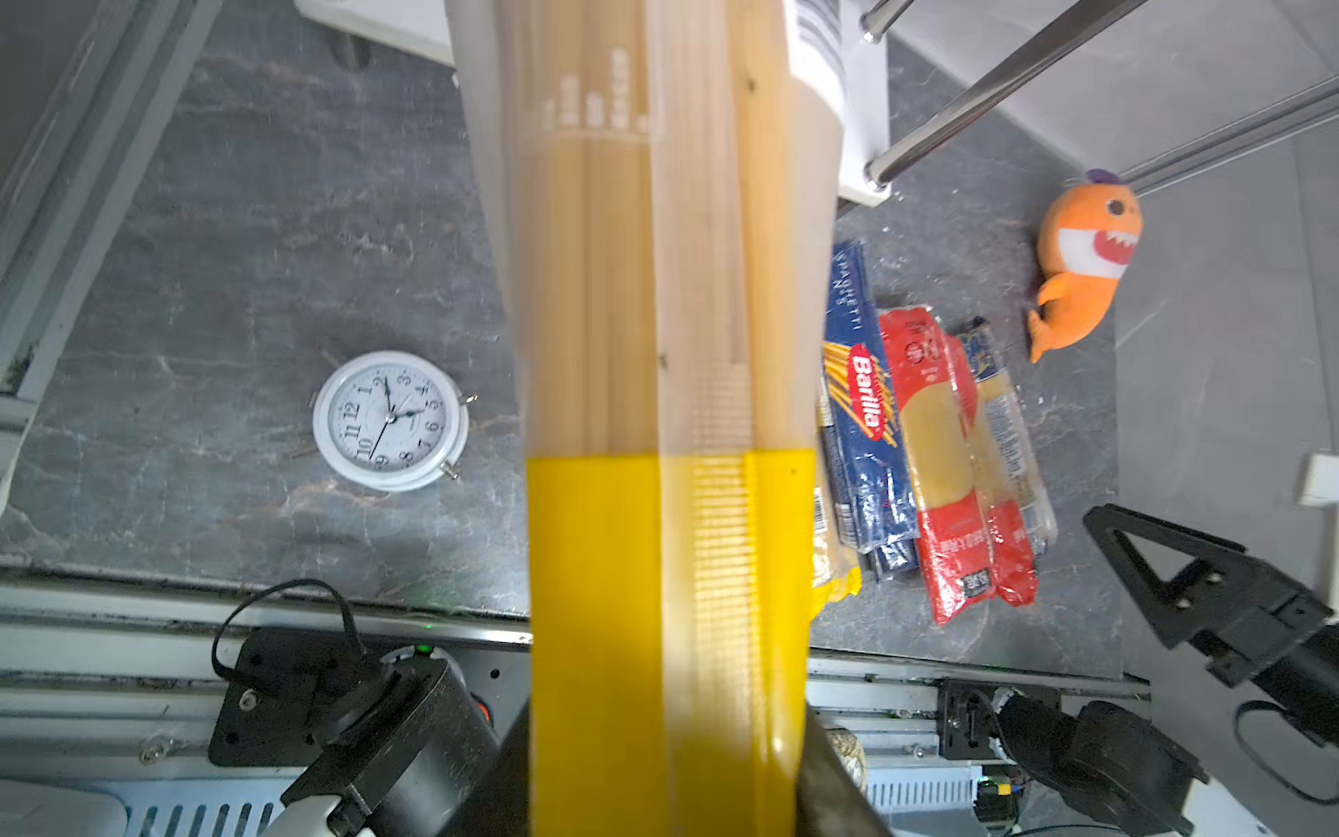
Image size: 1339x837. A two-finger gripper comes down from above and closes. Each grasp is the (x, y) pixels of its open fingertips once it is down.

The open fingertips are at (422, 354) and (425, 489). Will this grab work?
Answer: Yes

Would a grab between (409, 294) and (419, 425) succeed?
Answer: No

